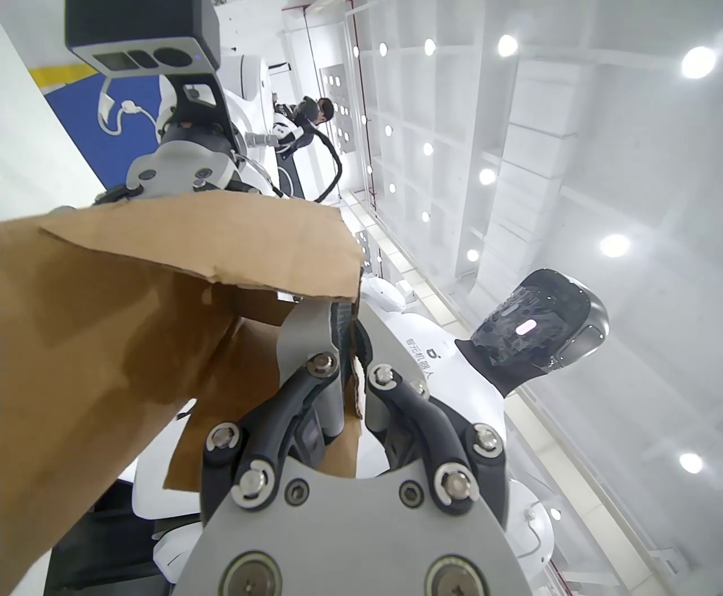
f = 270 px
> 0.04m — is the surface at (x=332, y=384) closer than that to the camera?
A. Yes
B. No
B. No
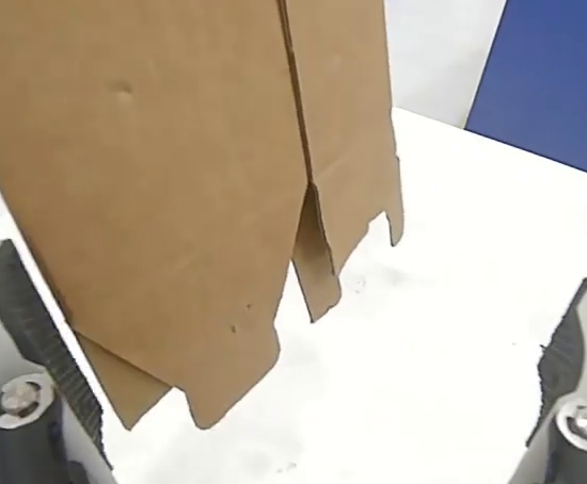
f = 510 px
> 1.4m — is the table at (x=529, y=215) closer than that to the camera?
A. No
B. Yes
B. Yes
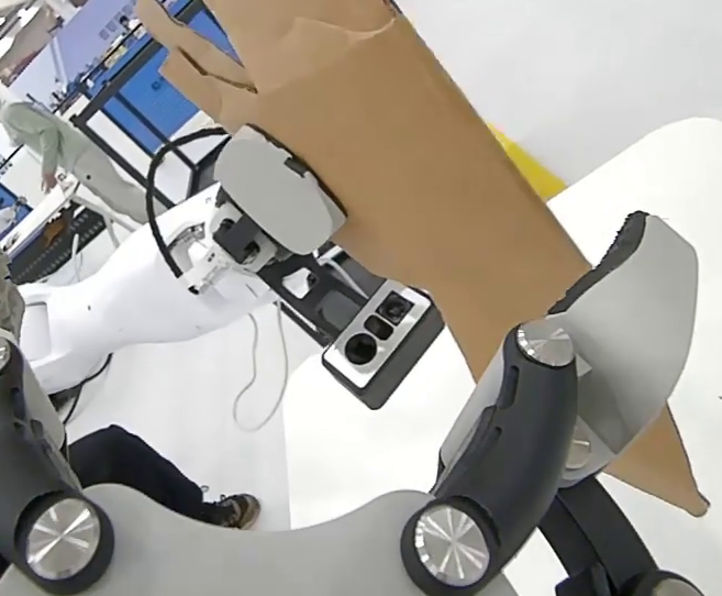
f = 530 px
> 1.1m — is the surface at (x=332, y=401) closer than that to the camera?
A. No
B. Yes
B. Yes
